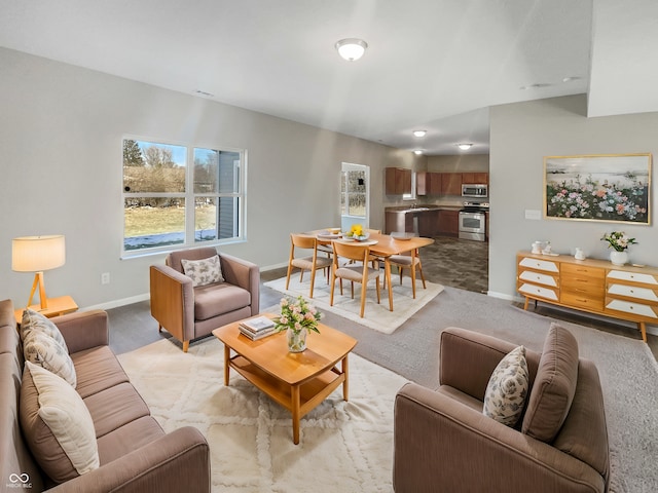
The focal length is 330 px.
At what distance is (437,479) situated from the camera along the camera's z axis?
4.35 ft

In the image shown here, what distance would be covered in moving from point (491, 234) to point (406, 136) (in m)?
3.45

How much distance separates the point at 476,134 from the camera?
22.2 feet

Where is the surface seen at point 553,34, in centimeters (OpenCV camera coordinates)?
(172, -163, 253)

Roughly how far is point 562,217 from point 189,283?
425 cm

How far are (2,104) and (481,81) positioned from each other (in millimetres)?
4758

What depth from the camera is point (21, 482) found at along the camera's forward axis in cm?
89

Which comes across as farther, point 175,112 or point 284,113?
point 284,113

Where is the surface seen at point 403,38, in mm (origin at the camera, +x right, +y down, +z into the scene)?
(607, -1696, 2691)

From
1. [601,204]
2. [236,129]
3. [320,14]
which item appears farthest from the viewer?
[236,129]

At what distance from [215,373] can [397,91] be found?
3.73 meters

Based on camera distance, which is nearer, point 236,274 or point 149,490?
point 149,490

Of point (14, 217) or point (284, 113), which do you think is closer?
point (14, 217)

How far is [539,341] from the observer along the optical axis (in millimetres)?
3193

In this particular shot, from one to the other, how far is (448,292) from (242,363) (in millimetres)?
3271

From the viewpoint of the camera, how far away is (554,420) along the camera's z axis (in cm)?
112

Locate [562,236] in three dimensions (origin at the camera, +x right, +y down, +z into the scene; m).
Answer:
(2.86, -0.12, 4.04)

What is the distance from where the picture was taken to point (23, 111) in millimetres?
3180

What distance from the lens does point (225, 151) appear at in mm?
5102

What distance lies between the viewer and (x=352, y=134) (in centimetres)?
700

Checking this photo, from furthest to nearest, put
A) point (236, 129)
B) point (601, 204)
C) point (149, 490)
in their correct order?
point (236, 129), point (601, 204), point (149, 490)

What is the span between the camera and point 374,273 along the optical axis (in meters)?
3.95

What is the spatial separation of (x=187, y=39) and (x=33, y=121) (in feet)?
6.04
